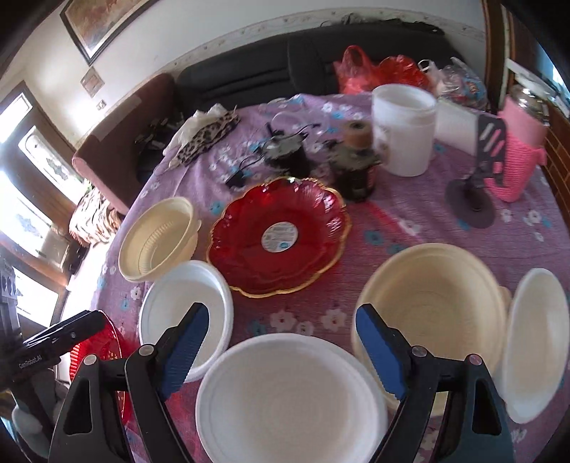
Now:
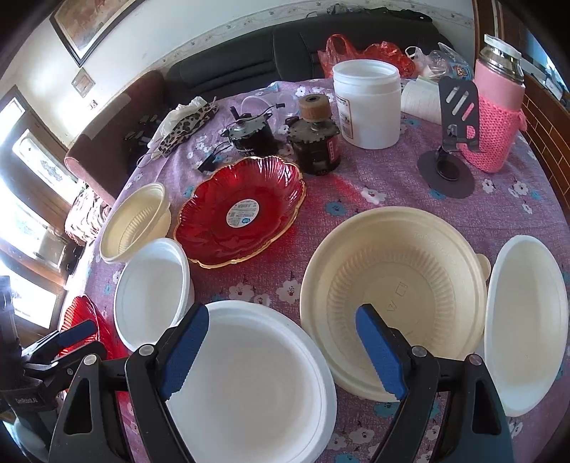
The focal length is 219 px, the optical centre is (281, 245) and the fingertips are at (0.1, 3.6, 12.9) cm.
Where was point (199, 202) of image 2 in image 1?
[233, 223]
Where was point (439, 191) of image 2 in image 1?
[465, 221]
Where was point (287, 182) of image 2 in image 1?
[328, 209]
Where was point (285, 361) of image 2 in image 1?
[327, 383]
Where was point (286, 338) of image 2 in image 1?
[329, 361]
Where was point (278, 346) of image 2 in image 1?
[321, 370]
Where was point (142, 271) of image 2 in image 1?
[170, 292]
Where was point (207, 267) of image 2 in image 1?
[251, 297]
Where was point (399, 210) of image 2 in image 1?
[439, 246]
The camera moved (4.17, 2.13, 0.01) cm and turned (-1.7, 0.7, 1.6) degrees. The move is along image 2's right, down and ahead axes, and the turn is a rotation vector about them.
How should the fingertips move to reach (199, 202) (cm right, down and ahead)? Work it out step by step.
Match in image 1: (233, 223)
Lens distortion: too large to triangulate
Depth by eye ~ 27.7 cm
Right of the camera ~ -11.0 cm
Down from the camera ~ -5.8 cm
From the fingertips = (right, down, depth) - fingertips = (-11.0, -5.8, 27.7) - (0.1, 3.6, 12.9) = (-11.1, -9.4, 14.8) cm
Between the fingers? no
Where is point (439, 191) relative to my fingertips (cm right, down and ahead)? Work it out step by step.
Match in image 1: (465, 221)
Lens distortion: too large to triangulate
Depth by eye ~ 20.0 cm
Right of the camera ~ 18.3 cm
Down from the camera ~ -6.3 cm
From the fingertips = (right, down, depth) - fingertips = (18.3, -6.3, 20.0) - (0.1, 3.6, 12.9) = (18.2, -9.9, 7.1) cm
Between the fingers? no
